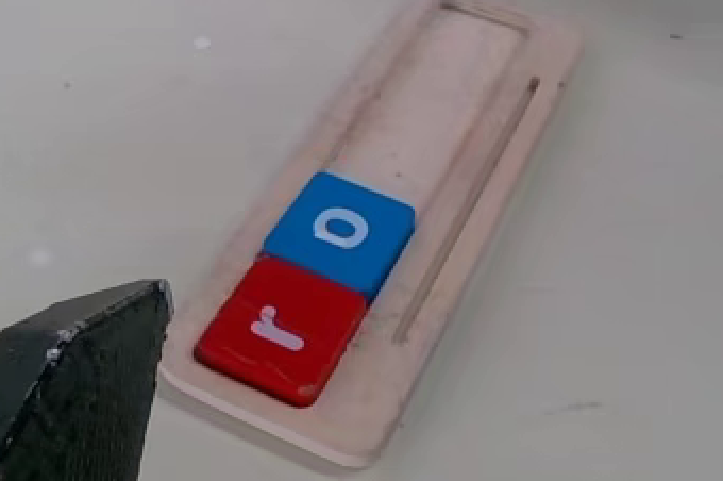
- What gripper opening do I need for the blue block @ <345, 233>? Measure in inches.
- 1.2 inches
